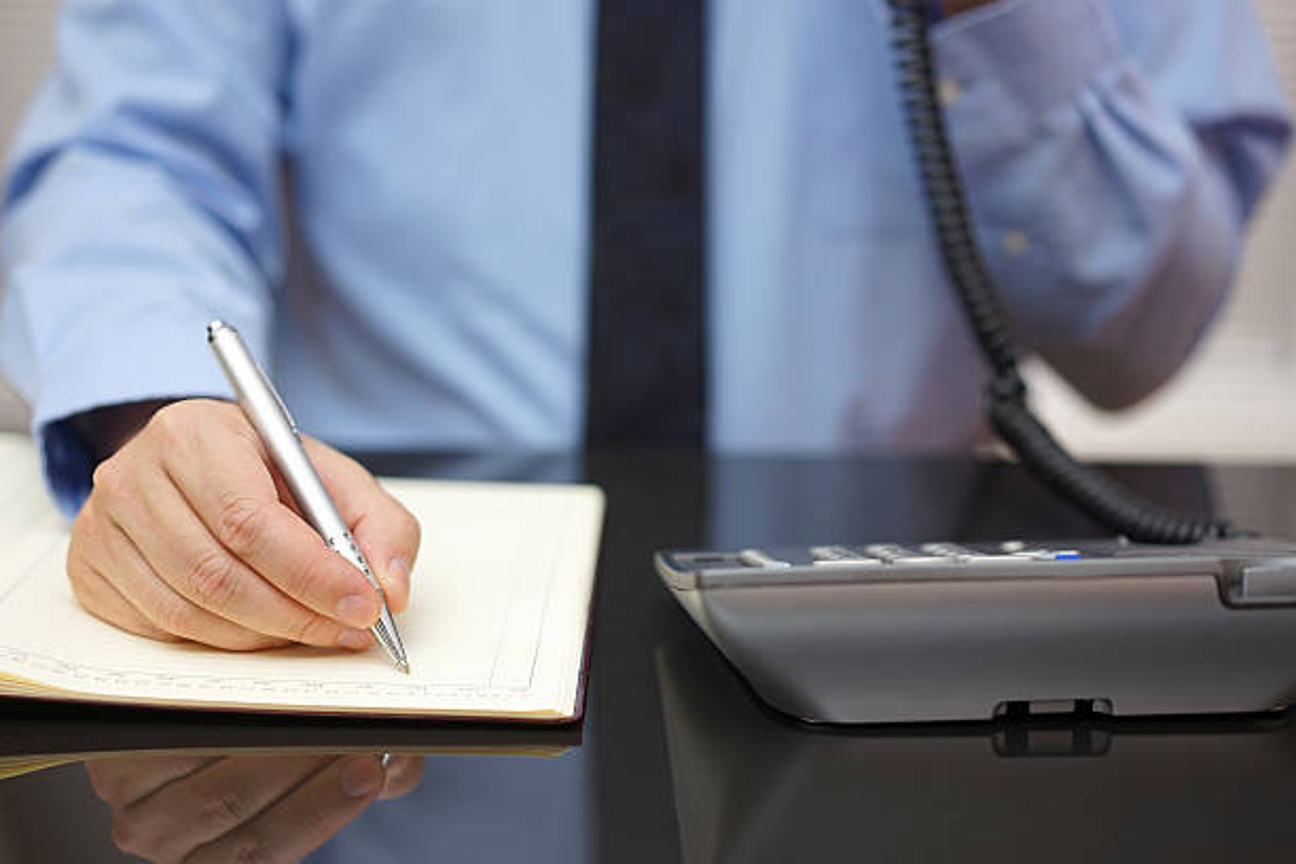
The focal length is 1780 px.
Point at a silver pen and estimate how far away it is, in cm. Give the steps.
Pixel: (297, 466)
Opposite edges: (212, 322), (407, 674)
Size in the image = sqrt((407 - 212)^2 + (674 - 322)^2) = 402 px
True size: about 12.3 cm
Distance = focal length * true size / size in the image = 1780 * 12.3 / 402 = 54.5 cm
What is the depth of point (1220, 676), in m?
0.50
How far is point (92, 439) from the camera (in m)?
0.66
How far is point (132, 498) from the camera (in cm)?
53.5
